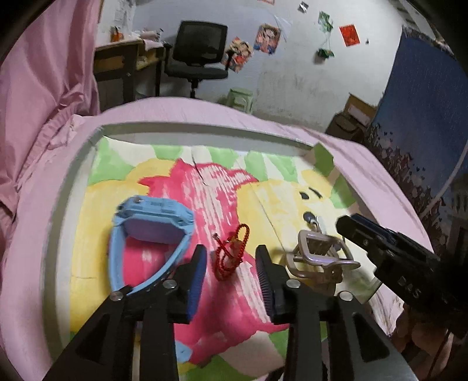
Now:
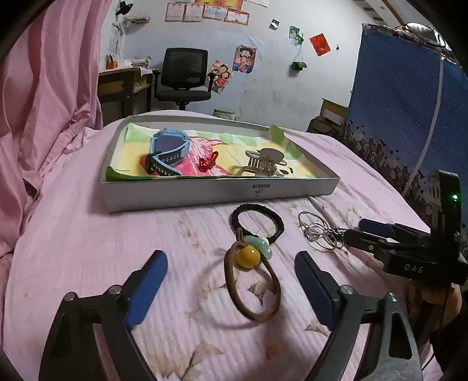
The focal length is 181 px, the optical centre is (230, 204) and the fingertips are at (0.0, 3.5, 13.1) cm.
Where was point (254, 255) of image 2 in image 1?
out of view
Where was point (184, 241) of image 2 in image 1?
out of view
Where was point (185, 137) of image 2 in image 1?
[182, 216]
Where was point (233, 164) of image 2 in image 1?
[272, 244]
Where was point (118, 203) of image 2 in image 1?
out of view
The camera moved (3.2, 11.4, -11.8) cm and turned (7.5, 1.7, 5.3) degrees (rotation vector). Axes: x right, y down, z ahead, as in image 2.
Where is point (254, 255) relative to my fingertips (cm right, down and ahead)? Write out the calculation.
Match in image 1: out of view, so can't triangulate
Depth ≈ 12.3 cm
Right of the camera ≈ 1.7 cm
Down from the camera ≈ 3.6 cm
Offset = (right, down, depth) − fingertips = (1.7, 3.6, 12.3) − (0.0, 3.5, 13.1) = (1.7, 0.1, -0.8) cm
Between the fingers? yes
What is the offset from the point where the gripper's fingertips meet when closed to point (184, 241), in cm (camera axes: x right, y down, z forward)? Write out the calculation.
Match in image 1: out of view, so can't triangulate
Depth ≈ 13.6 cm
Right of the camera ≈ -3.6 cm
Down from the camera ≈ 2.9 cm
Offset = (right, down, depth) − fingertips = (-3.6, 2.9, 13.6) − (0.0, 3.5, 13.1) = (-3.6, -0.6, 0.5) cm
Between the fingers? maybe
